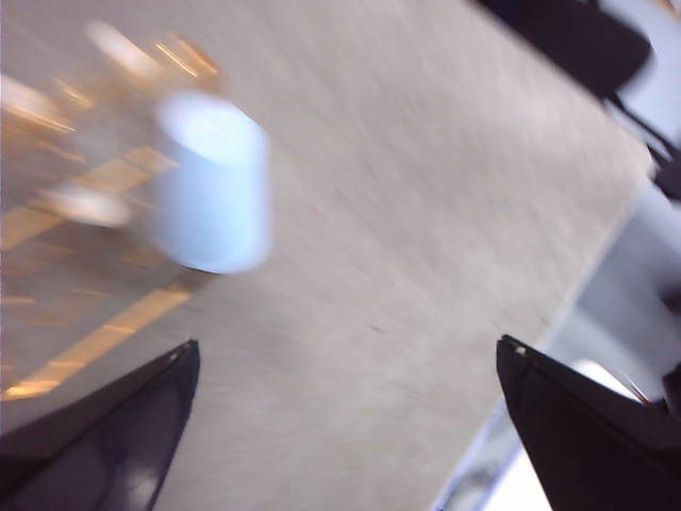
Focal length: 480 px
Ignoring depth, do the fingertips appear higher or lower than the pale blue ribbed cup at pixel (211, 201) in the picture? lower
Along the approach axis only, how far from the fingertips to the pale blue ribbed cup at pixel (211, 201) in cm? approx. 21.1 cm
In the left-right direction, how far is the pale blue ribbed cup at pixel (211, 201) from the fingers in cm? left: 9.4 cm
